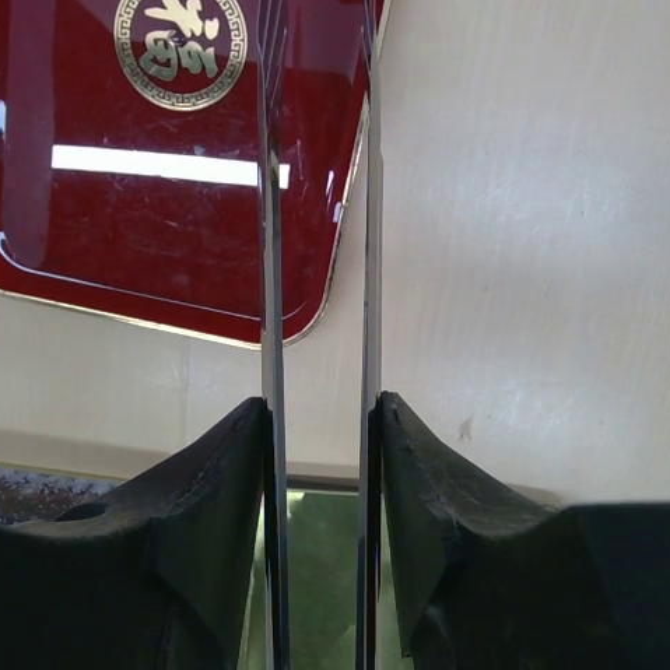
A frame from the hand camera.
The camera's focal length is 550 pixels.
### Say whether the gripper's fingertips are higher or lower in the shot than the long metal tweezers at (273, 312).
Lower

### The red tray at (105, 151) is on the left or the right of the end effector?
Left

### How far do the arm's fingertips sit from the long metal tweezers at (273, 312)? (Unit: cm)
10.9 cm

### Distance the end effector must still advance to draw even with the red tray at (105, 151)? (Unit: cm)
13.6 cm

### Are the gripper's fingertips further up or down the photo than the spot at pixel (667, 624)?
Up

